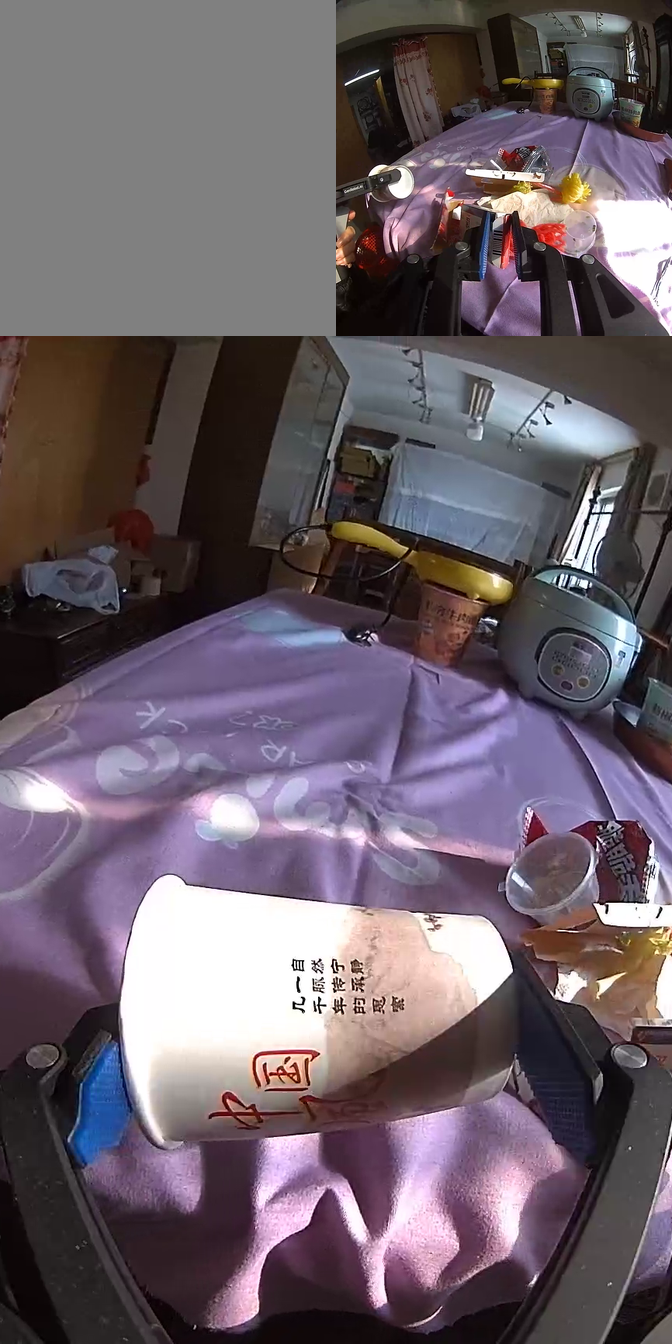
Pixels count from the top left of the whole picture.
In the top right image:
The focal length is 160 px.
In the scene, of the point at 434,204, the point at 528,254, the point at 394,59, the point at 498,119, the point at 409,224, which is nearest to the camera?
the point at 528,254

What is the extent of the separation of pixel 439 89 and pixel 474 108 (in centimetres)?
57.0

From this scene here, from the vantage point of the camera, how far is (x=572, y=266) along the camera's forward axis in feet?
0.212

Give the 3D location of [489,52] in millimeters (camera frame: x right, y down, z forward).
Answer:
(-229, -1939, 2147)

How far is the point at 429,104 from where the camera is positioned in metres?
1.737

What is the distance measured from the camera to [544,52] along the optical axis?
3936mm

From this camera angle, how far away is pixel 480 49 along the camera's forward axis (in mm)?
2164

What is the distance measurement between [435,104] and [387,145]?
2.270m

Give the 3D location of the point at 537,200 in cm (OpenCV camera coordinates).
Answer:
(4.9, 4.8, 22.2)

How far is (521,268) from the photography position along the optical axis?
65 mm

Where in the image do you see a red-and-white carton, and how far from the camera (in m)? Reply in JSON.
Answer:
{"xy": [499, 239], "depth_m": 0.111}

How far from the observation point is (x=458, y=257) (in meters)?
0.066

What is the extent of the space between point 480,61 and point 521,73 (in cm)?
77.6

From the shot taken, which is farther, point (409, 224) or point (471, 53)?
point (471, 53)

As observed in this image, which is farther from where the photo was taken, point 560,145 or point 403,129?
point 403,129

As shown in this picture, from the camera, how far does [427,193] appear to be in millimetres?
288

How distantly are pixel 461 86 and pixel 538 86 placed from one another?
6.372 feet

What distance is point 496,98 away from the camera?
231.0 cm
